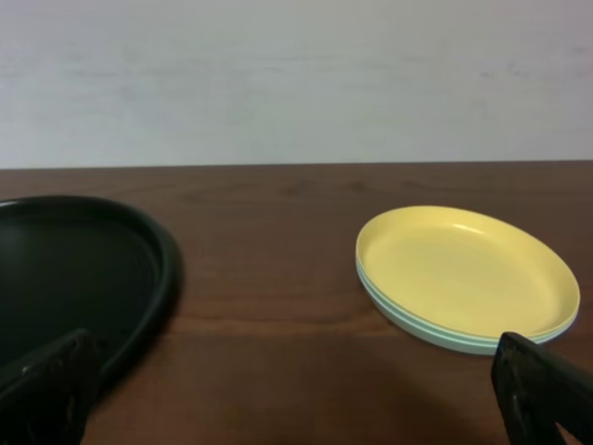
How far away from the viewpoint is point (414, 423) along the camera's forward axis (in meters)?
0.26

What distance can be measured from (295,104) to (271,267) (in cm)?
27.4

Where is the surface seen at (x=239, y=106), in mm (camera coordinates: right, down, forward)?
(-82, -165, 572)

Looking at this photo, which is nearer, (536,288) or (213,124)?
(536,288)

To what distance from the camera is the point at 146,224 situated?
433mm

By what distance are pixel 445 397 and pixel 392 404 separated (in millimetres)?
38

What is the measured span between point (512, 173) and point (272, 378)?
480mm

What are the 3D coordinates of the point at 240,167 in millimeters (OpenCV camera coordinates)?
(-86, -85, 617)

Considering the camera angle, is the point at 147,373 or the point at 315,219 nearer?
the point at 147,373

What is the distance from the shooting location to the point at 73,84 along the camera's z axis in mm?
551

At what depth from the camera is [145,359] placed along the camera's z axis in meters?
0.30

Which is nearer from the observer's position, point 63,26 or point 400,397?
point 400,397

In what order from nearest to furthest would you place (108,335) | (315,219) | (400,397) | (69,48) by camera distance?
(400,397) → (108,335) → (315,219) → (69,48)

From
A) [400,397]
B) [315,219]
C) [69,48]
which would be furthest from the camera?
[69,48]

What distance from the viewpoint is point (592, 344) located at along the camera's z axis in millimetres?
311

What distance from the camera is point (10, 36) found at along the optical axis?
1.698 ft

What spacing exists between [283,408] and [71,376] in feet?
0.70

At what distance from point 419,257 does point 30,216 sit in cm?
44.9

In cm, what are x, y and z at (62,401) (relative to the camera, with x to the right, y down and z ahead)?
(-4.6, 3.5, 7.8)

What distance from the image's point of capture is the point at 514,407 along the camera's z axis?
0.277ft

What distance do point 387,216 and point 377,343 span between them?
0.15 m

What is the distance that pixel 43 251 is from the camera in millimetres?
421

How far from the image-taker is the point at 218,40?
524 millimetres
